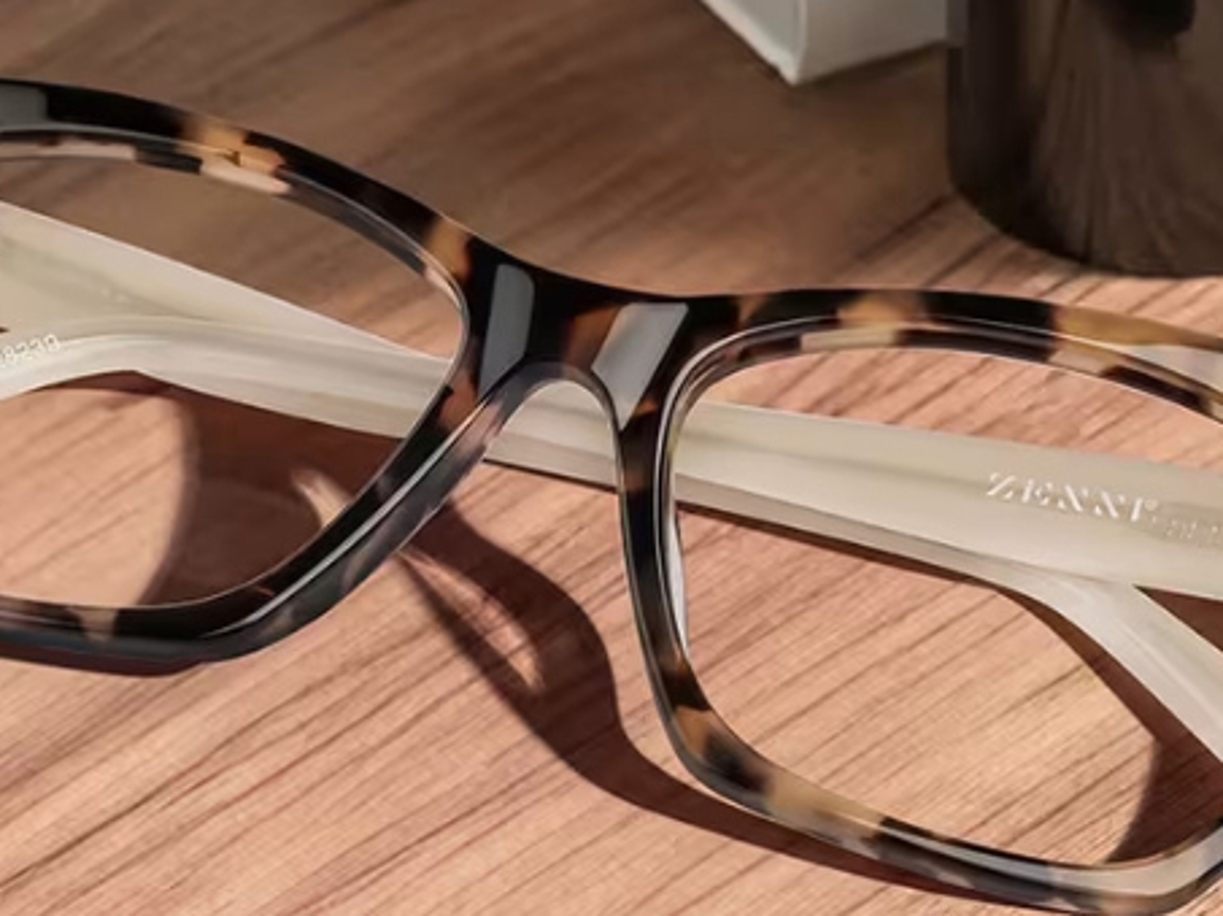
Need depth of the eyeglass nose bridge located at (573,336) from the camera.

Approx. 41.2 cm

